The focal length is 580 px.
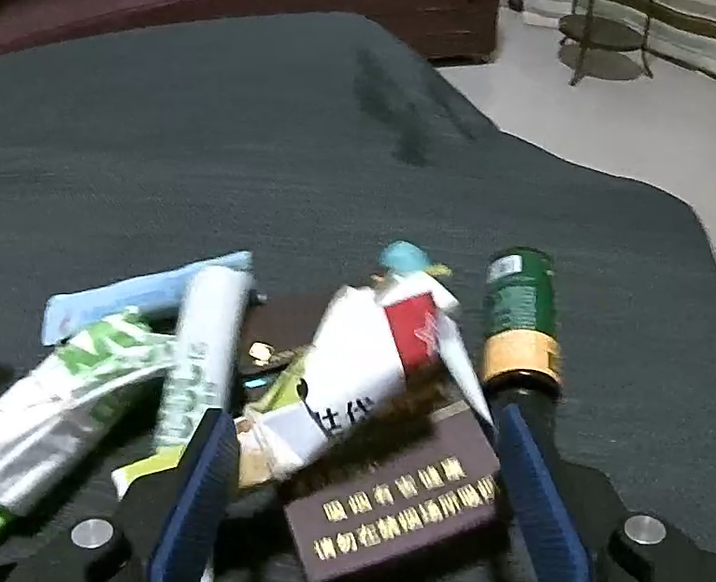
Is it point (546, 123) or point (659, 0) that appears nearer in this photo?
point (546, 123)

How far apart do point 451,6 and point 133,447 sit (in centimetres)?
163.8

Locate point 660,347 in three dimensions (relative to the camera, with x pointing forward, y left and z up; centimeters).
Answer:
(17.8, -10.4, -2.0)

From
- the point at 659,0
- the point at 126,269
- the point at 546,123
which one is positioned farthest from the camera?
the point at 659,0

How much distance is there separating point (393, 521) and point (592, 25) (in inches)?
72.42

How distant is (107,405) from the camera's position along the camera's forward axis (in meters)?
0.152

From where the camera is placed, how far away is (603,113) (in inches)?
57.29

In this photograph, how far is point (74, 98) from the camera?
0.370 meters

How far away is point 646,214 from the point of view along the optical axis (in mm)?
228

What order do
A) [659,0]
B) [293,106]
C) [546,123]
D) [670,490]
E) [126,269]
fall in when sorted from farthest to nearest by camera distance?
1. [659,0]
2. [546,123]
3. [293,106]
4. [126,269]
5. [670,490]

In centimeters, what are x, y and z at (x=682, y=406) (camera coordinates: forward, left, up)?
(16.0, -10.4, -3.8)

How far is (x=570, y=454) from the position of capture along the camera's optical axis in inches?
6.05

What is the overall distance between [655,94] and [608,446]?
5.756 feet

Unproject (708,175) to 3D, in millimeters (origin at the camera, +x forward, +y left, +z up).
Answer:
(1246, -891, 292)

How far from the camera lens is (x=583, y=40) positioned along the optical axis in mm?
1520

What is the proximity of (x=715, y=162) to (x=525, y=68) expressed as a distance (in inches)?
26.19

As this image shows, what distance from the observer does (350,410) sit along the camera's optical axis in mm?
128

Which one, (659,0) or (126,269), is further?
(659,0)

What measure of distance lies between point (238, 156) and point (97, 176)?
0.244 feet

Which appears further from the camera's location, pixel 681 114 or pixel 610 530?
pixel 681 114

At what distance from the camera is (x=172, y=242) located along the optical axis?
226 mm

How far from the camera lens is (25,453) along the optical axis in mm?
136

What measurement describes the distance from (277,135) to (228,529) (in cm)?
23.8
